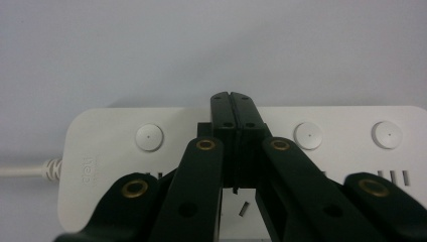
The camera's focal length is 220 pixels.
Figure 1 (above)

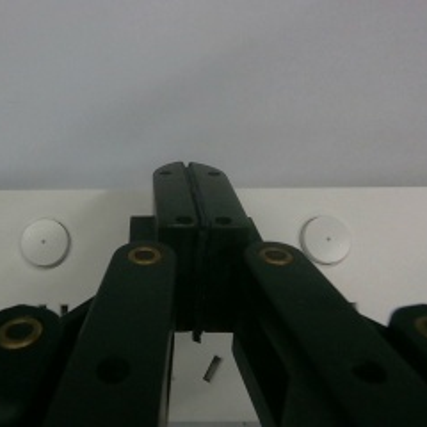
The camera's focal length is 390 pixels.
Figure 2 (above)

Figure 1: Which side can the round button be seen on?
left
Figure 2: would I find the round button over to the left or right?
left
